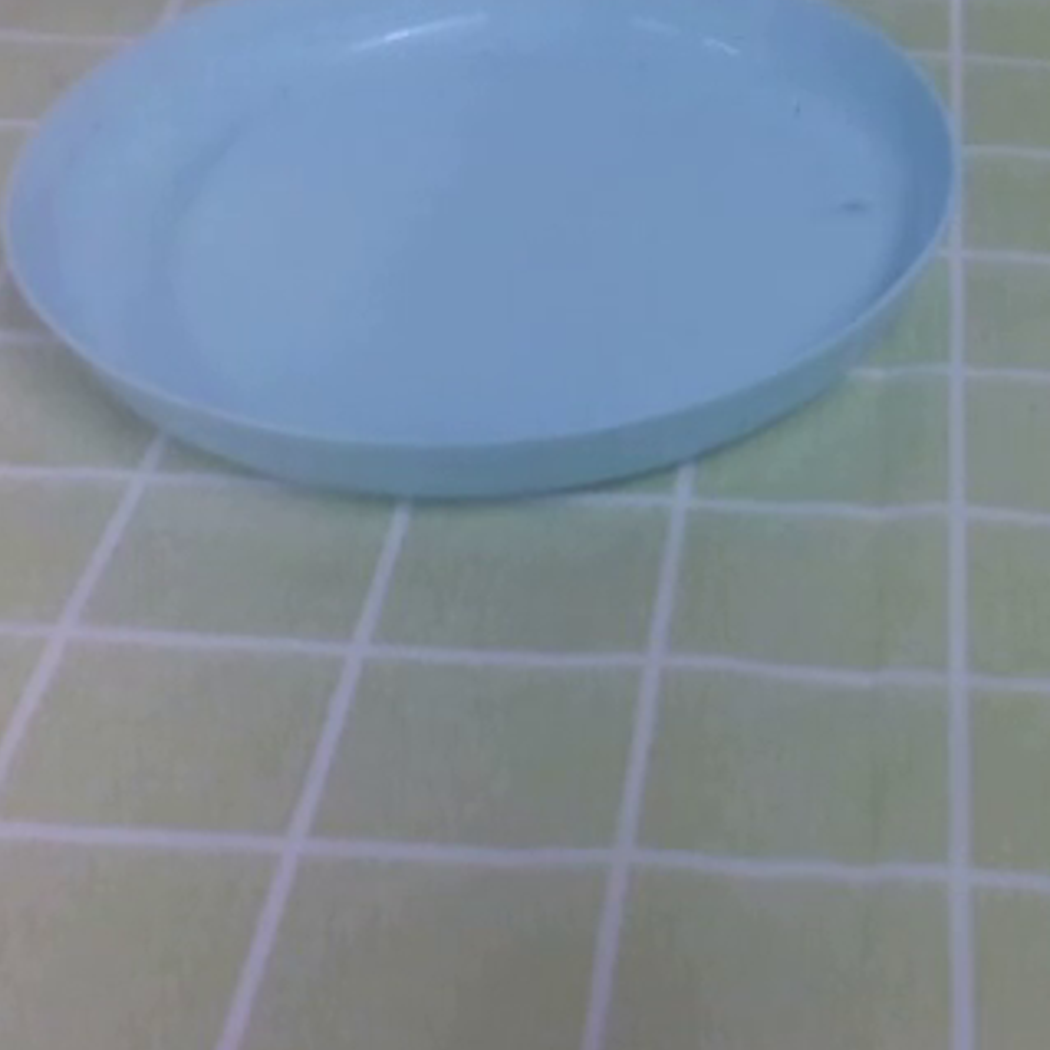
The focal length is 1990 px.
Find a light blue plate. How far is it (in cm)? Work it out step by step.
Pixel: (478, 199)
Opposite edges: (4, 223), (946, 223)
Span in pixels = 946 - 4 = 942 px
True span ≈ 18.9 cm
Distance from the camera = focal length · true span / span in pixels = 1990 · 18.9 / 942 = 39.9 cm
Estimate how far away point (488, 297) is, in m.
0.406
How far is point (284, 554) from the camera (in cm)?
35.0
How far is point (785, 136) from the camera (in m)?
0.452
